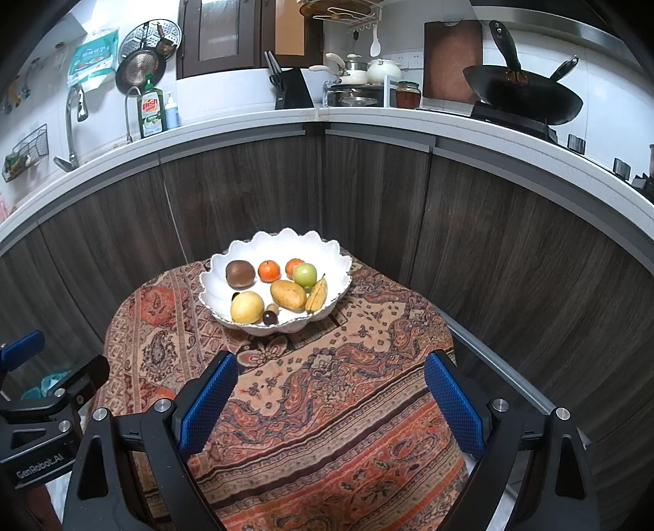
Question: Edge to edge, how wide is the small tan fruit at (x=287, y=293)?
Answer: around 48 mm

